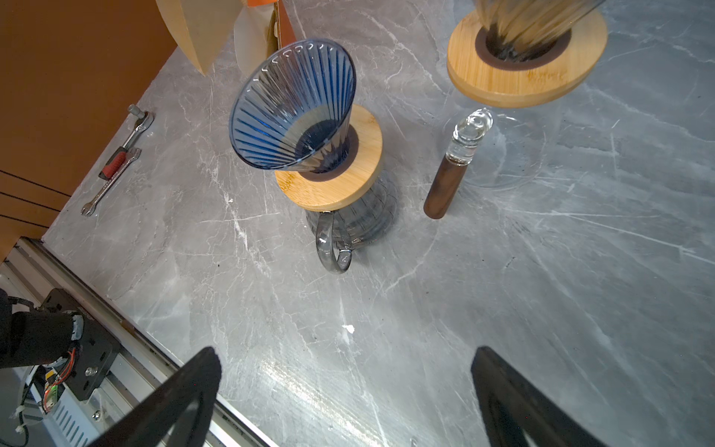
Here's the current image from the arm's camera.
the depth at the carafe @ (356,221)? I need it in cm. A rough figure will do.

25 centimetres

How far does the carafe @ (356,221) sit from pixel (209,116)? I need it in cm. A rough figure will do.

39 centimetres

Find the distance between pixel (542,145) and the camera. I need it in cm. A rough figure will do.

27 centimetres

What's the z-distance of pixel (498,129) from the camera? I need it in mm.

294 millimetres

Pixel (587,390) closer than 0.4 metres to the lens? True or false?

True

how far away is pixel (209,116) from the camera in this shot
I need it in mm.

469 millimetres

